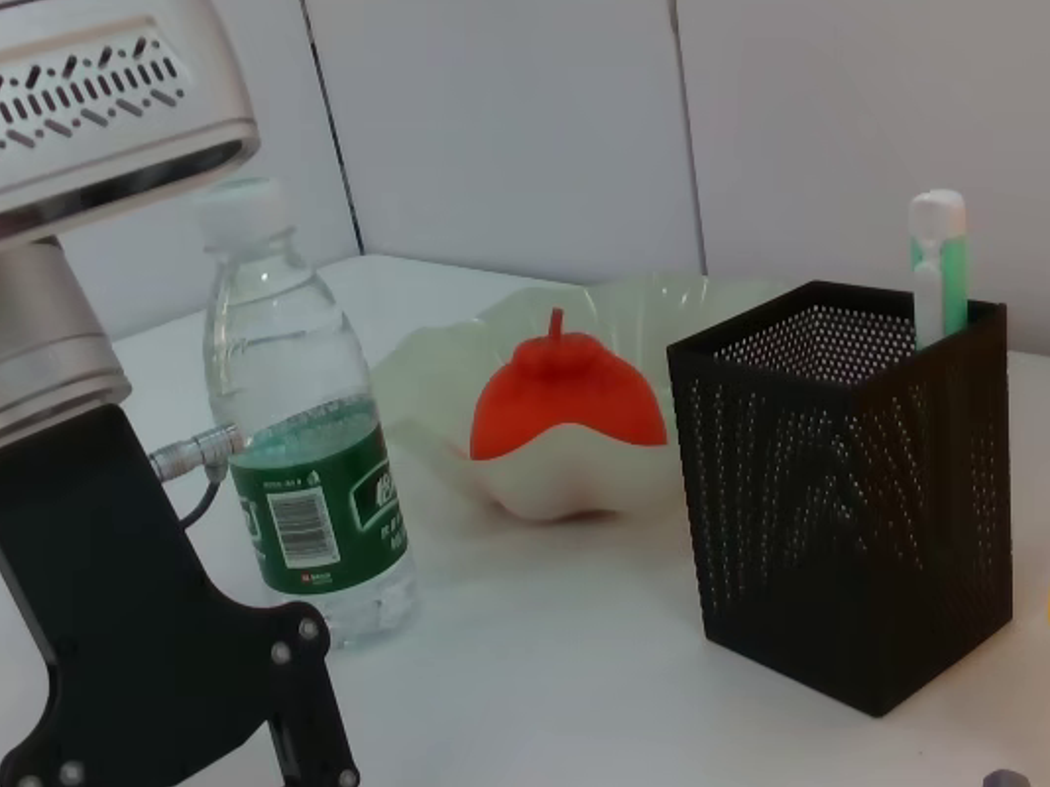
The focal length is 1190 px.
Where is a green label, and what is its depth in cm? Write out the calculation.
Position in the image: (323, 520)
Endpoints: (251, 536), (395, 499)
Apparent size = √((395 - 251)² + (536 - 499)²) = 149 px
Real size ≈ 5.6 cm
Distance = focal length × real size / apparent size = 1190 × 5.6 / 149 = 44.7 cm
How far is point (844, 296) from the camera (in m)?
0.401
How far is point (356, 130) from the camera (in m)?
1.014
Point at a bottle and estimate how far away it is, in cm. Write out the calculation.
Position in the image: (284, 363)
Endpoints: (238, 182), (353, 640)
Apparent size = √((353 - 238)² + (640 - 182)²) = 472 px
Real size ≈ 17.5 cm
Distance = focal length × real size / apparent size = 1190 × 17.5 / 472 = 44.1 cm
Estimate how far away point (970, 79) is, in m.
0.580
